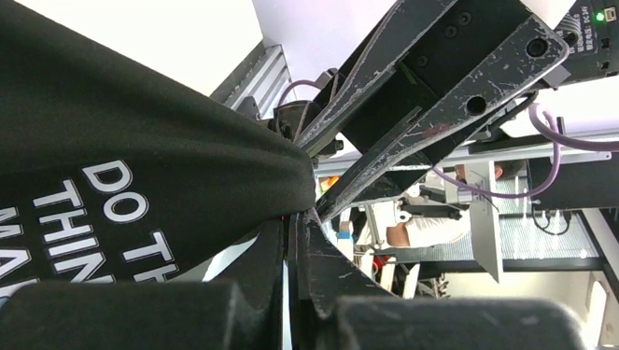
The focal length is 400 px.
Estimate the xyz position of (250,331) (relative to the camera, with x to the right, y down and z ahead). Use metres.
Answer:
(-0.006, 0.017, 0.043)

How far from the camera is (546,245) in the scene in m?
4.610

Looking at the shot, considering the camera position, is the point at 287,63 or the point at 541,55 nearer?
the point at 541,55

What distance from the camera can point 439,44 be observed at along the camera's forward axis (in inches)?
7.40

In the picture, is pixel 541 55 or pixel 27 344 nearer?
pixel 27 344

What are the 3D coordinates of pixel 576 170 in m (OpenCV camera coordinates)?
(0.598, -0.011, 0.920)

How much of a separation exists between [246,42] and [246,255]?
615 millimetres

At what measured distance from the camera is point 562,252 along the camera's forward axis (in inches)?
177.46

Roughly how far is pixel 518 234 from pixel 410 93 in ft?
17.137

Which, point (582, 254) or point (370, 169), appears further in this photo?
point (582, 254)

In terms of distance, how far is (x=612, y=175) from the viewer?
0.896 meters

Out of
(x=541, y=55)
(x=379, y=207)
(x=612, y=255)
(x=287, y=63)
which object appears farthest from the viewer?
(x=612, y=255)

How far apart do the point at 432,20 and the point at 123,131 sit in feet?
0.432

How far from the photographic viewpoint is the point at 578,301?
13.838 feet

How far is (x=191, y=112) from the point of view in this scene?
0.145 meters

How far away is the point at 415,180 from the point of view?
0.209m

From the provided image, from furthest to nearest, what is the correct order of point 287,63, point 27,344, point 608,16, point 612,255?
1. point 612,255
2. point 287,63
3. point 608,16
4. point 27,344

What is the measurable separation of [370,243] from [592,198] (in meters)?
0.823

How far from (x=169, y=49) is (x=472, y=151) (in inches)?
22.98

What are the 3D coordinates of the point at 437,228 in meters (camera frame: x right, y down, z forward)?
(0.483, 0.201, 1.554)

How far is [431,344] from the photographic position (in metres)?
0.031

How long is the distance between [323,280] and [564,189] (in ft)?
3.366

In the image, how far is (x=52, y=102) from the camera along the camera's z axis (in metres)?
0.141
